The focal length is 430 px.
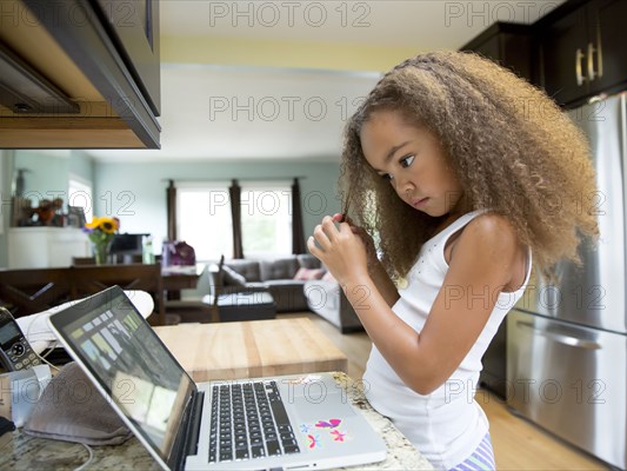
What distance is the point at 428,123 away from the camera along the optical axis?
669 mm

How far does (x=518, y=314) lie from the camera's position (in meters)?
2.35

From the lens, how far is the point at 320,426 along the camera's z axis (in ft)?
1.81

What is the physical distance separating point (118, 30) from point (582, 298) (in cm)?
212

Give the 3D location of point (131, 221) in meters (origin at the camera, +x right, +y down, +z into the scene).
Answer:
(-2.68, -0.20, 6.42)

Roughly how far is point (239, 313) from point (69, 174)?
3.01 meters

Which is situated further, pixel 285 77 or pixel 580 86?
pixel 285 77

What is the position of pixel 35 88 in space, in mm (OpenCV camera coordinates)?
(-357, -189, 566)

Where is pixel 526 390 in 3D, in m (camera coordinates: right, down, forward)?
(1.14, 0.83, 2.29)

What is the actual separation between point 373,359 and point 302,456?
0.94 ft

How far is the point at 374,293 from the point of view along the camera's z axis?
62cm

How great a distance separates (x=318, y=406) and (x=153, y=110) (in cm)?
51

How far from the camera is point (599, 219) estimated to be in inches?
72.9

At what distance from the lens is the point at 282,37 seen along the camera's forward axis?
2.68m

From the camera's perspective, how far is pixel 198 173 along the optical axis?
7.30m

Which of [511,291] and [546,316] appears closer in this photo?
[511,291]

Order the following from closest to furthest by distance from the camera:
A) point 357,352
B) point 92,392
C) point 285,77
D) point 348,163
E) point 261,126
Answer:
point 92,392 < point 348,163 < point 285,77 < point 357,352 < point 261,126

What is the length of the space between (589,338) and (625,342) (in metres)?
0.15

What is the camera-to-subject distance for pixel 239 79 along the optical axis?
3.37 m

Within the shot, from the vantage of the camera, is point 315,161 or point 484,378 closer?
point 484,378

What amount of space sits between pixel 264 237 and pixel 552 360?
5.84 m

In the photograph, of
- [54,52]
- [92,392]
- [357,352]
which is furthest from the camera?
[357,352]

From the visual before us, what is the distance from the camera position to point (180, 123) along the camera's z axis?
419 centimetres
